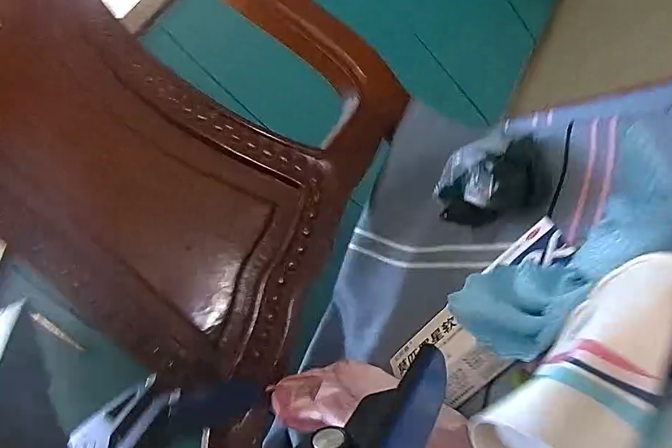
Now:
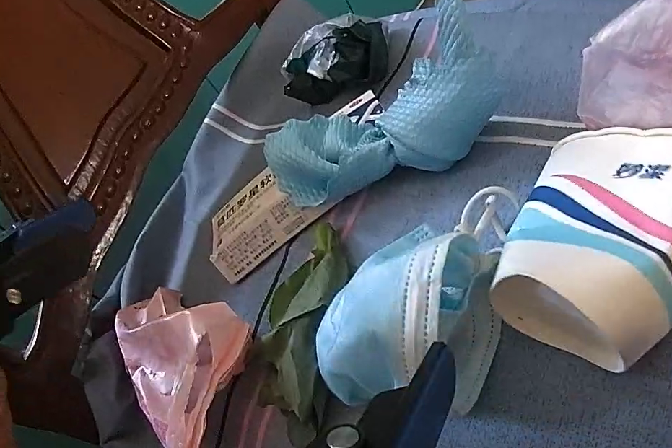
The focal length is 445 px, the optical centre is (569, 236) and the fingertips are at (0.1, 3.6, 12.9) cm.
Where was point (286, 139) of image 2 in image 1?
[476, 297]
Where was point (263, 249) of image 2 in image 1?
[459, 394]
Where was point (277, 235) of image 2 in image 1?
[474, 381]
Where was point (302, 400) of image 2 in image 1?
out of view
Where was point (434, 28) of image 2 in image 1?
[590, 136]
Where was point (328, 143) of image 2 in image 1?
[522, 292]
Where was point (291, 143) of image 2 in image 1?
[484, 300]
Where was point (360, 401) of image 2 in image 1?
out of view
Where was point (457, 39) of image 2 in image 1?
[655, 178]
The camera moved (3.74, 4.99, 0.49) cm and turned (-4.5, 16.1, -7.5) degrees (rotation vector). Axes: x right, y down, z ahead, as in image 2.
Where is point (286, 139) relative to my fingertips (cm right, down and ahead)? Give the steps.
In image 1: (476, 297)
Lens distortion: too large to triangulate
Depth by eye ≈ 19.1 cm
Right of the camera ≈ -14.6 cm
Down from the camera ≈ -5.0 cm
Offset = (right, down, depth) - fingertips = (-14.6, -5.0, 19.1) - (0.1, 3.6, 12.9) = (-14.7, -8.6, 6.2) cm
Is that point where the fingertips would close? no
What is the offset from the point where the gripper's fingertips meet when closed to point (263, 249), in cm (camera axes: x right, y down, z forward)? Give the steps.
In image 1: (459, 394)
Lens distortion: too large to triangulate
Depth by eye ≈ 20.4 cm
Right of the camera ≈ -16.9 cm
Down from the camera ≈ 0.7 cm
Offset = (right, down, depth) - fingertips = (-16.9, 0.7, 20.4) - (0.1, 3.6, 12.9) = (-17.0, -2.9, 7.5) cm
Is that point where the fingertips would close? no
